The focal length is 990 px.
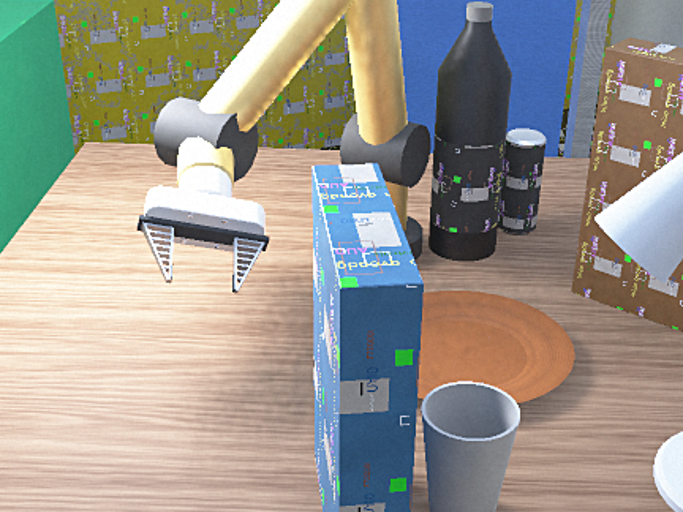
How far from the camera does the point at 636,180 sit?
3.507 feet

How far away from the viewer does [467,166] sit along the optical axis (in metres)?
1.185

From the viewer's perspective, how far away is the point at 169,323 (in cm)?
111.0

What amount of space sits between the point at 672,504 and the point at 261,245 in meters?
0.463

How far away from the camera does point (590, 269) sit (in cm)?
114.7

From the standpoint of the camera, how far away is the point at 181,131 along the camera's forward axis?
1.065 metres

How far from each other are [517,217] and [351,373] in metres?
0.712

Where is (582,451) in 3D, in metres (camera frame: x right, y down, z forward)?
(0.226, 0.183, 0.911)

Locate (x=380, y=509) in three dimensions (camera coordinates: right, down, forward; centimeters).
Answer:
(2.7, 17.9, 68.9)

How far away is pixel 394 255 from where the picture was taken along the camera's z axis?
639 millimetres

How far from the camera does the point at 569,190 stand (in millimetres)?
1445

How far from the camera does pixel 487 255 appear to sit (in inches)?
49.34

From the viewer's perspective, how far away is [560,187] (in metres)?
1.455

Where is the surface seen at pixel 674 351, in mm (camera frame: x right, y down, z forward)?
(365, 105, 1062)
